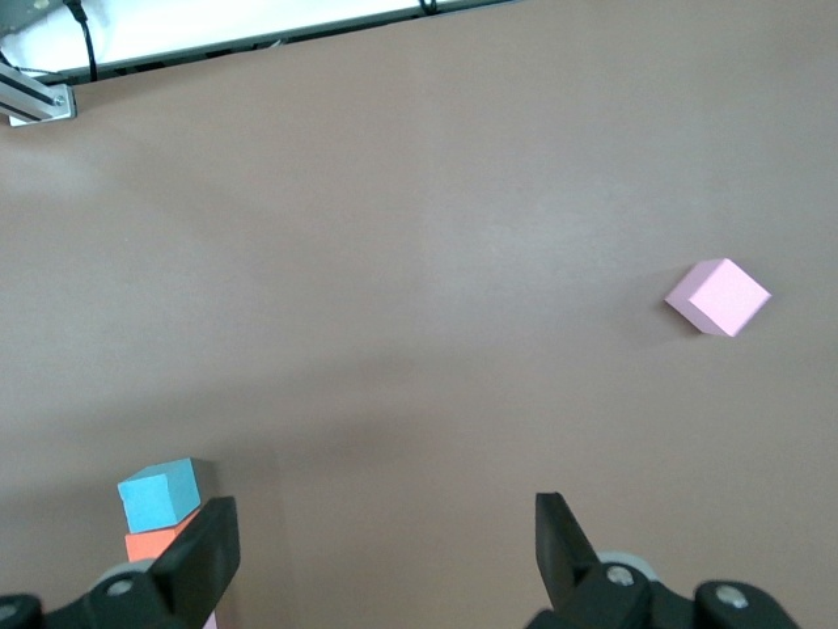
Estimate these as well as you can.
Operator: need width of the purple block @ (716, 295)
I need it in cm. Number only.
Robot: 8.0
Operator: How far would I have to move to get from the purple block @ (716, 295) to the light blue block @ (161, 494) in a straight line (cm)? Number only.
Robot: 64.5
